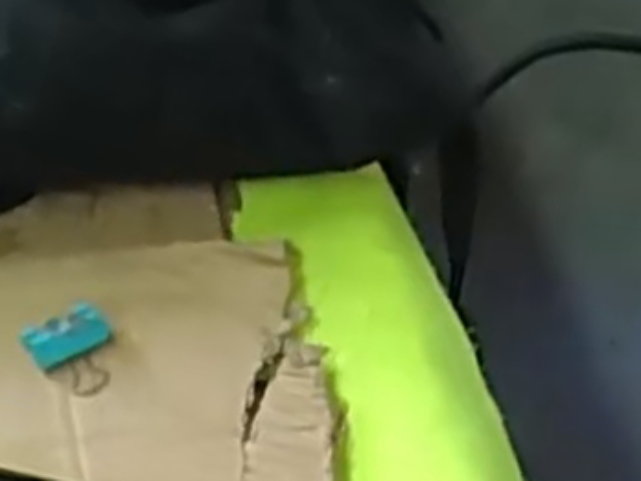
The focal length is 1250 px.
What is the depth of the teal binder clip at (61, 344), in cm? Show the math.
Endpoints: (32, 364), (113, 326)
Actual size ≈ 3.0 cm
Apparent size = sqrt((113 - 32)^2 + (364 - 326)^2) = 89 px
Depth = focal length * actual size / apparent size = 1250 * 3.0 / 89 = 42.1 cm
